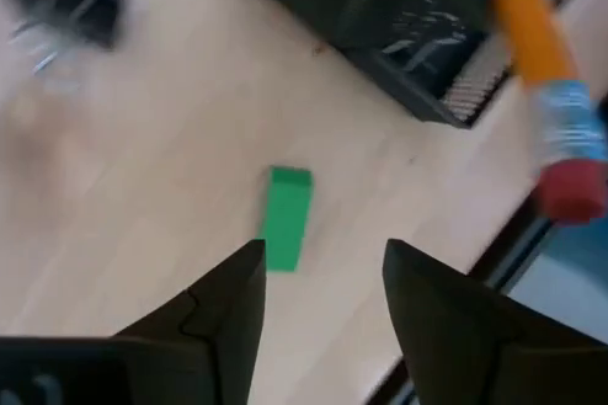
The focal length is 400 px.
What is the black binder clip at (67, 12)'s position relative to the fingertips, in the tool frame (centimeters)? left 8.6 centimetres, up 6.6 centimetres, forward 5.8 centimetres
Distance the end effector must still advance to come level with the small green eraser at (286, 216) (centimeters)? about 7.1 centimetres
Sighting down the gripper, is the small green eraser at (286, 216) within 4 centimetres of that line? yes
